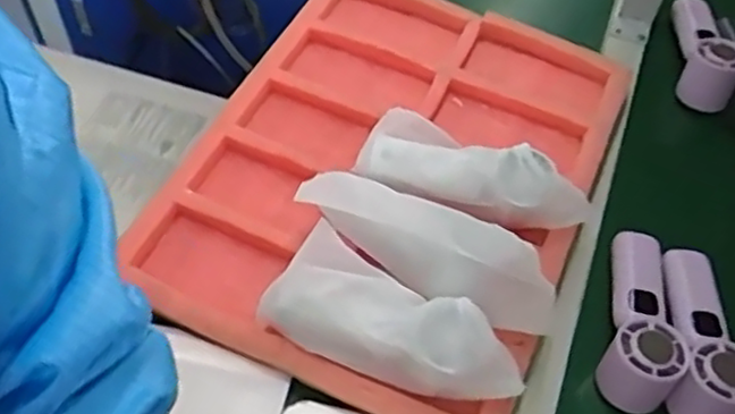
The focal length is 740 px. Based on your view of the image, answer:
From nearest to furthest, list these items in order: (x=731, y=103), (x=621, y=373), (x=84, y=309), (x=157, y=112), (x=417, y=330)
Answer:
(x=84, y=309)
(x=417, y=330)
(x=621, y=373)
(x=731, y=103)
(x=157, y=112)

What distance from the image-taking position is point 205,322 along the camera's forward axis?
567 mm

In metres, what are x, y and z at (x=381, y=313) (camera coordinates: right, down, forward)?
(0.010, 0.076, 0.532)

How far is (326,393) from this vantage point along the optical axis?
0.55 metres

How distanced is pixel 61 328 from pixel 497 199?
366 millimetres

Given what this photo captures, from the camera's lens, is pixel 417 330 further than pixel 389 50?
No

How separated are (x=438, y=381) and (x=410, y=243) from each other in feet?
0.34

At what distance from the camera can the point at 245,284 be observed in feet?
1.99

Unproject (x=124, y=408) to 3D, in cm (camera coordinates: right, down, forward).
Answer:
(-11.8, 9.8, 35.9)

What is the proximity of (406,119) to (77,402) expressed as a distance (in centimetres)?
39.0

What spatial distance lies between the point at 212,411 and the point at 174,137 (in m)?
0.62

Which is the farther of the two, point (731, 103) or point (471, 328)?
point (731, 103)

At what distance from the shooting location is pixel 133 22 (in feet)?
3.87

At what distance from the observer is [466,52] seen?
31.04 inches

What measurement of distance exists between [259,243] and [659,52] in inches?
19.89

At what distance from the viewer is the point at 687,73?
29.51 inches

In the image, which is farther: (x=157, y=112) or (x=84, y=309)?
(x=157, y=112)

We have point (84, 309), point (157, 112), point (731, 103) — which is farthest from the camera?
point (157, 112)

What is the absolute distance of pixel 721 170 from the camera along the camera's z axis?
69.0cm

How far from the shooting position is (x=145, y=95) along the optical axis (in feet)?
3.63

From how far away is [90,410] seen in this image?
35.1 centimetres

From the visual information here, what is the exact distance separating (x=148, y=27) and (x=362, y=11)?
21.05 inches

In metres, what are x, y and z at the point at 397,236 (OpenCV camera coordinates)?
(0.023, 0.022, 0.561)
